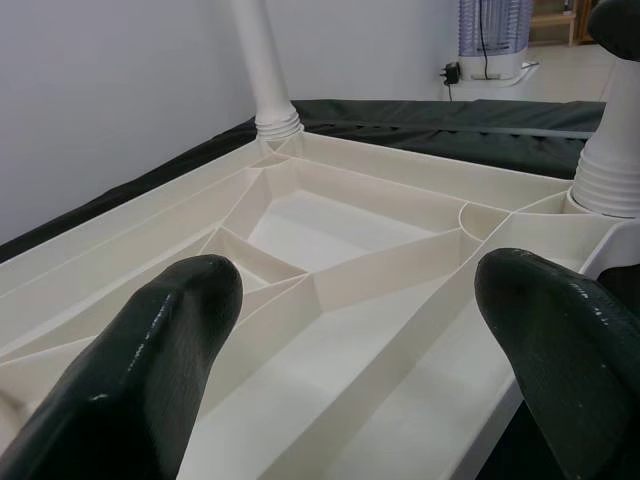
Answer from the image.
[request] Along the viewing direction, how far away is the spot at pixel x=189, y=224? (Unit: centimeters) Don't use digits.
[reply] Thirty-seven centimetres.
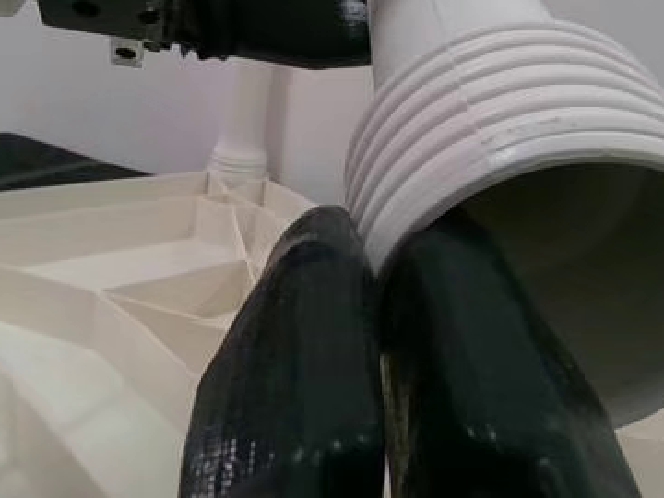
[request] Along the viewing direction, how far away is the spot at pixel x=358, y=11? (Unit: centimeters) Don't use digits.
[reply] Twenty-two centimetres.
